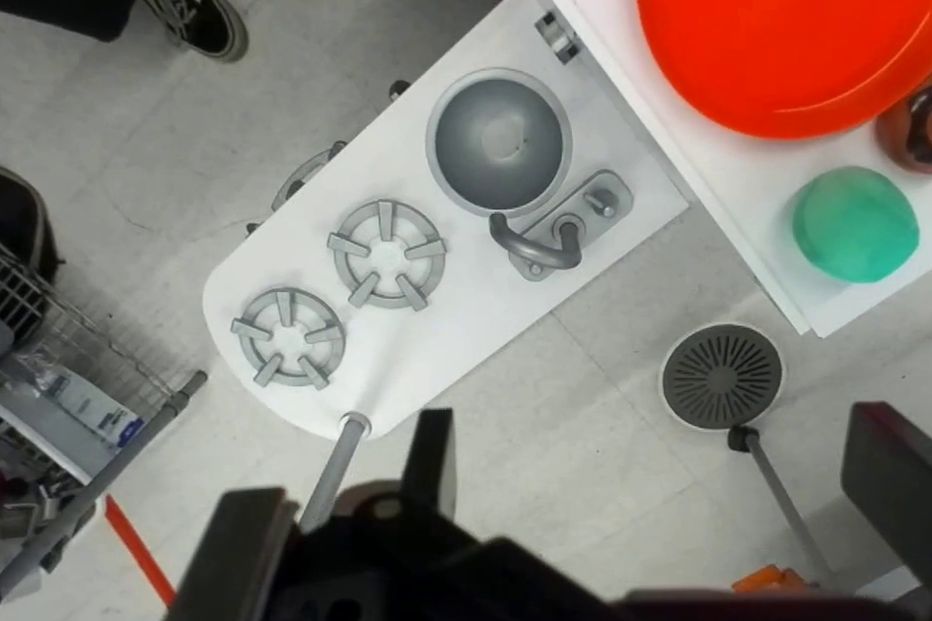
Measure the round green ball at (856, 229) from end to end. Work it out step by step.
Actual size ~ 7.1 cm
Opposite edges: (813, 179), (894, 272)
Apparent size = sqrt((894 - 813)**2 + (272 - 179)**2) = 123 px
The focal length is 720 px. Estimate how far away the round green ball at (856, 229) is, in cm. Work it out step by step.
Depth = focal length * actual size / apparent size = 720 * 7.1 / 123 = 41.6 cm
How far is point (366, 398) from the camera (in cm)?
93.7
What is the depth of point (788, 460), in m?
1.470
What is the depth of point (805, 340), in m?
1.358
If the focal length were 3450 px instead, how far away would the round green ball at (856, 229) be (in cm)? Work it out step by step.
Depth = focal length * actual size / apparent size = 3450 * 7.1 / 123 = 199.1 cm
